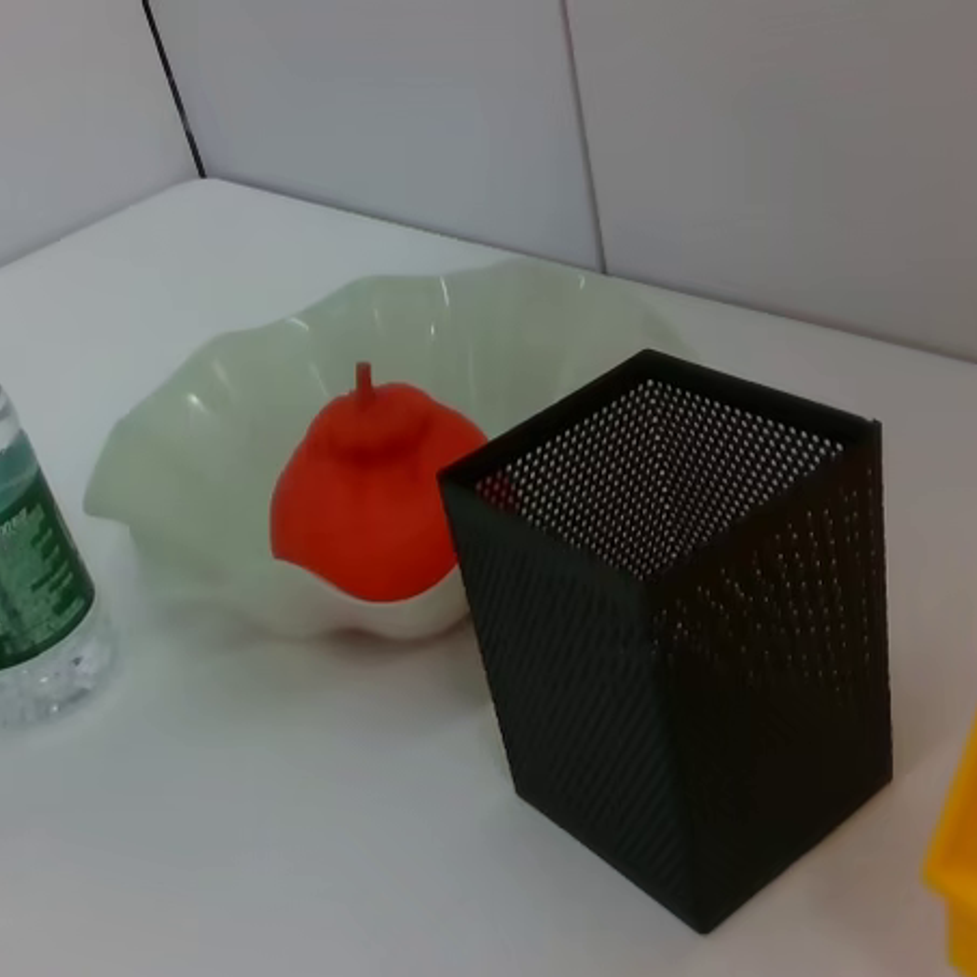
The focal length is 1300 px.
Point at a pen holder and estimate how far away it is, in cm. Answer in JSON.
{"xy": [669, 538], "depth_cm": 36.4}
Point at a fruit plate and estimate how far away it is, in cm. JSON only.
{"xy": [512, 335], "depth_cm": 52.6}
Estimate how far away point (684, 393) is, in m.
0.332
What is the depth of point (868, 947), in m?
0.305
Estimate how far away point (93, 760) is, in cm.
43.1
